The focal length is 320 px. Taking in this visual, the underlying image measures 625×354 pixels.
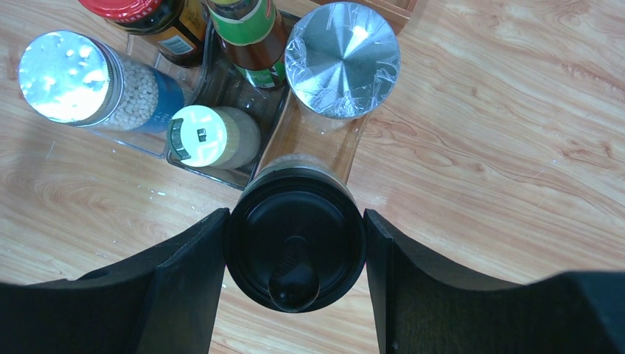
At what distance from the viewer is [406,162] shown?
34.8 centimetres

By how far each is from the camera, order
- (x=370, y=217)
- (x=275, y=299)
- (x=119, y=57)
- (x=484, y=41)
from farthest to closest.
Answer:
(x=484, y=41) → (x=119, y=57) → (x=370, y=217) → (x=275, y=299)

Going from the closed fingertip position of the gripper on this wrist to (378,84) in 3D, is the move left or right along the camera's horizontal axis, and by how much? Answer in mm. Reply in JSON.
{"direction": "right", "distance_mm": 47}

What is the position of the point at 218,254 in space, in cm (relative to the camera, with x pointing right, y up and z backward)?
(-3.6, -3.1, -12.4)

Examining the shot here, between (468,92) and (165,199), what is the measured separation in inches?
13.89

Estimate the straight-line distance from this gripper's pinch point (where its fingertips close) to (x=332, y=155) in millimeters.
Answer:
205

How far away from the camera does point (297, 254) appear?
11.3 cm

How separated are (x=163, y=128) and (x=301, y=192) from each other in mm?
211

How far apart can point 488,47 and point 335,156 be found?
0.200m

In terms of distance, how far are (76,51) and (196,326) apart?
185 mm

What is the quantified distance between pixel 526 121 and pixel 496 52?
81 mm

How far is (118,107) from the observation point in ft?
0.688

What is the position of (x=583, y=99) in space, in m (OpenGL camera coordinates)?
(0.297, 0.082, -0.340)

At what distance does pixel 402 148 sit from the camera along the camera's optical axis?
1.137 feet

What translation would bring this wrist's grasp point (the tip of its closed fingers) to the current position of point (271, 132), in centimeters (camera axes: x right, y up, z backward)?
(-3.0, 6.0, -14.8)

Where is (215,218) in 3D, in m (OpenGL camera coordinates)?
(-0.037, -0.017, -0.126)

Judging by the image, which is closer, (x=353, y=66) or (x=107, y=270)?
(x=107, y=270)

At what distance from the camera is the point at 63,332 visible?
52mm

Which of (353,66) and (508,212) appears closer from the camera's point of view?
(353,66)

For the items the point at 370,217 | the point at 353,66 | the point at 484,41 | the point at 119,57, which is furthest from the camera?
the point at 484,41

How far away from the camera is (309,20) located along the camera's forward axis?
7.30 inches

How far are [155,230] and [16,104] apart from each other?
0.204m

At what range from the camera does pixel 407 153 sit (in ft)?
1.139

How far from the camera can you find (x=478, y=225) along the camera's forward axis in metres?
0.353

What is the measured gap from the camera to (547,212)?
35.1 centimetres

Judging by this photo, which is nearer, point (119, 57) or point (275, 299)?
point (275, 299)

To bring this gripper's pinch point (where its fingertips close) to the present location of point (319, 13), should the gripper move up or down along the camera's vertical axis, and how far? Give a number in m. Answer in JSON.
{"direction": "up", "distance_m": 0.114}
